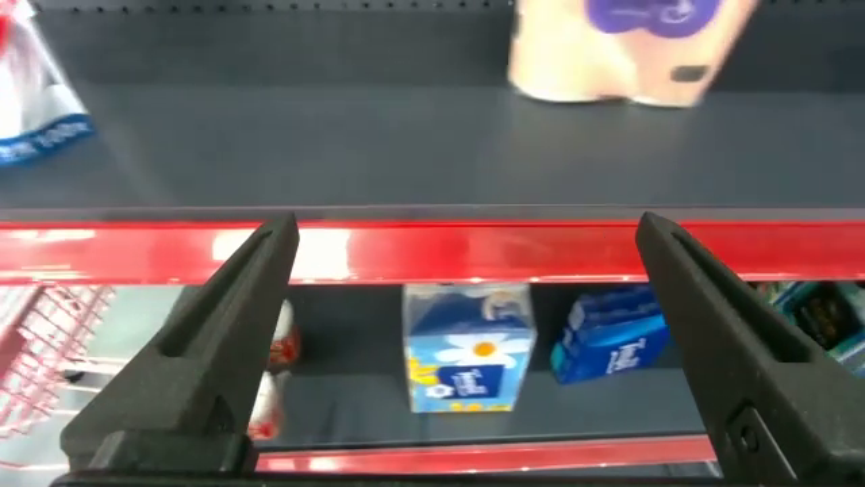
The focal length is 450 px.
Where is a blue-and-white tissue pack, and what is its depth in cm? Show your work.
Position in the image: (466, 322)
Edges: (406, 348), (531, 348)
Apparent span = 531 - 406 = 125 px
True span ≈ 13.5 cm
Depth = focal length · true span / apparent span = 450 · 13.5 / 125 = 48.6 cm
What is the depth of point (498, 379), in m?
0.529
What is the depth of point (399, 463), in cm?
58.2
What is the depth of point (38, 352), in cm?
50.4
